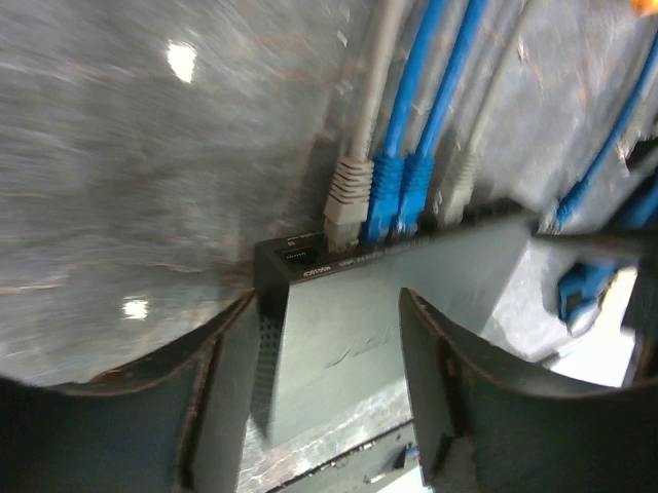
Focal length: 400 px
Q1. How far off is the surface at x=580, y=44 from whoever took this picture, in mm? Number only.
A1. 203

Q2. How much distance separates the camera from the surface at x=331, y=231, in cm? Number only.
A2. 15

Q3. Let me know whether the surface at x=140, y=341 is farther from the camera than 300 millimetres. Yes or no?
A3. no

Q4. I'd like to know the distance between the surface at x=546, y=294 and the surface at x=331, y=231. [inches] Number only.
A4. 14

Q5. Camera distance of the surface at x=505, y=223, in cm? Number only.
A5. 20

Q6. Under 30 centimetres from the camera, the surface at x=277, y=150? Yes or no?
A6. yes

